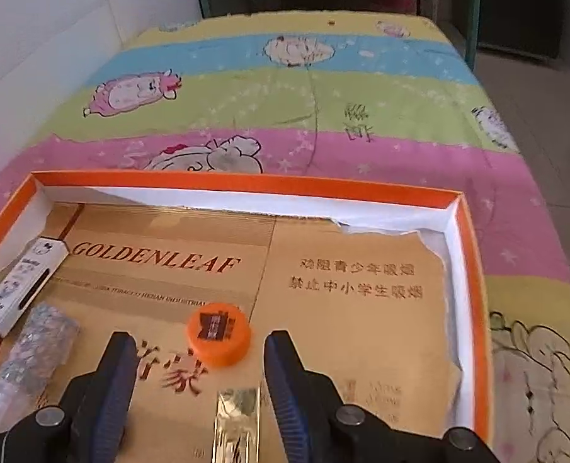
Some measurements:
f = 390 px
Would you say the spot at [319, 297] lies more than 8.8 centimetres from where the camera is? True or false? true
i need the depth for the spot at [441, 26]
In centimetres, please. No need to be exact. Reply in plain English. Along the camera's viewing axis, the spot at [441, 26] is 196 centimetres out.
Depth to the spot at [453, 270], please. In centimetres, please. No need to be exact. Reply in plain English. The distance between the lens and the spot at [453, 270] is 20 centimetres.
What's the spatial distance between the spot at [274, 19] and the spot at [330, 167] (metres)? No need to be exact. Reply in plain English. The actual distance between the spot at [274, 19] and the spot at [330, 167] is close to 0.39 metres.
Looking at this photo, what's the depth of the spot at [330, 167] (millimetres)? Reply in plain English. Seen from the camera, the spot at [330, 167] lies at a depth of 281 millimetres.
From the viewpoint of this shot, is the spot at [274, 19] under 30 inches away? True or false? true
